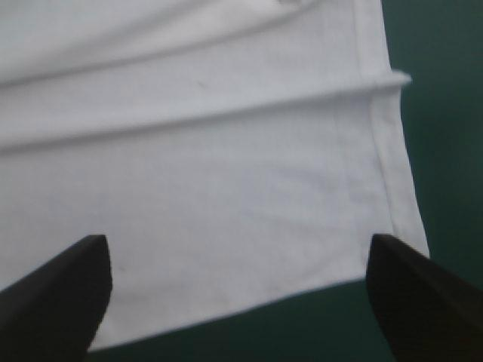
tool tip to the T-shirt near [226, 188] along axis (centimeters) = 14.3
side offset the T-shirt near [226, 188] (centimeters; use signs: + is right) = -0.9
